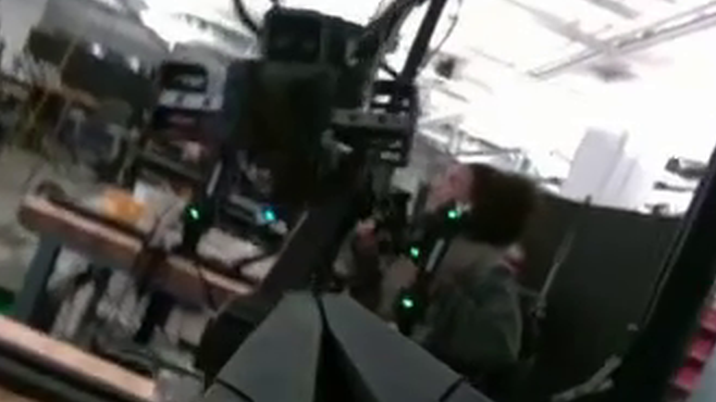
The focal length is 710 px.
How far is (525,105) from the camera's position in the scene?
16.938 feet

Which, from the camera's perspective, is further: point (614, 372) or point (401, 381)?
point (614, 372)

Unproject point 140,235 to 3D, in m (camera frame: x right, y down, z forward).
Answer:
(-0.568, 0.091, 1.781)

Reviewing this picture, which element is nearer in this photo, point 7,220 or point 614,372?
point 614,372

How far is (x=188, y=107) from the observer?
490mm

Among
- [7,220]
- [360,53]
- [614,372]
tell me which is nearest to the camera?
[360,53]

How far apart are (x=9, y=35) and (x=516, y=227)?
4.368 metres

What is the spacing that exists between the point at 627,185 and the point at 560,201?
0.537 meters

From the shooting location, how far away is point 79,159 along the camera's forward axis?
5160 millimetres

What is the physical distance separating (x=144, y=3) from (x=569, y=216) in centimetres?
332.0

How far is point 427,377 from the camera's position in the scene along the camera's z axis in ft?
0.254

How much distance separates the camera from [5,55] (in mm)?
4995

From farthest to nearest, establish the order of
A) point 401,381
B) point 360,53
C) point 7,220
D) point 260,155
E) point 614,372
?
1. point 7,220
2. point 614,372
3. point 360,53
4. point 260,155
5. point 401,381

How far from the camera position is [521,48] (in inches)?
201.17

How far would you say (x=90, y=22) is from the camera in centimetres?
506.8

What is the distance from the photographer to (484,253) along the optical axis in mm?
2137

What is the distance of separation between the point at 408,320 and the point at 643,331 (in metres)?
1.225

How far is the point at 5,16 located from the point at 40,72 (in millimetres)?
486

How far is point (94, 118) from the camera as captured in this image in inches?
202.54

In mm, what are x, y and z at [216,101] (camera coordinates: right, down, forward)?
(-100, -71, 490)

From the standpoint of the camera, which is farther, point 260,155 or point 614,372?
point 614,372

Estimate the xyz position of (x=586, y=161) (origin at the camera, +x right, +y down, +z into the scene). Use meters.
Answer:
(1.527, -0.265, 5.034)

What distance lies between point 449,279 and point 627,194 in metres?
3.225
